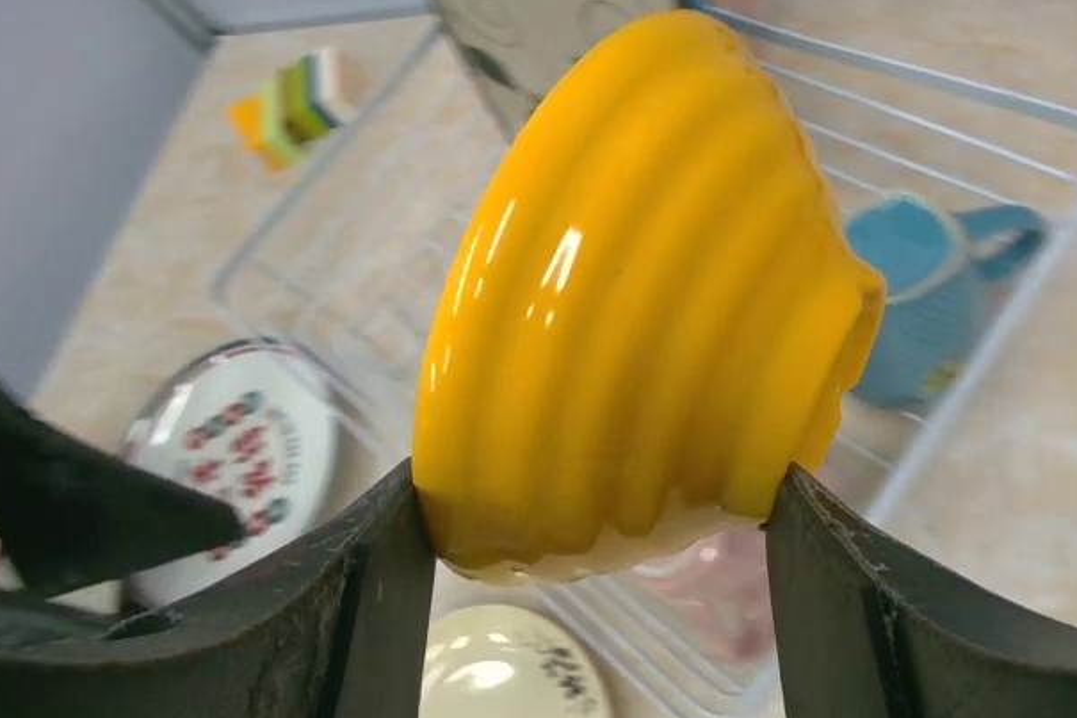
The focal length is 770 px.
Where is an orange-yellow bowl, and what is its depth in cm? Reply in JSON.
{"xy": [639, 310], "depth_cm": 11.6}
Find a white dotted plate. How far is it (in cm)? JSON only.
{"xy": [237, 453], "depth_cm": 55.3}
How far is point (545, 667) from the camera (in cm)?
42.0
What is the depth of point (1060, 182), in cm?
44.5
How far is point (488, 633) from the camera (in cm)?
43.5
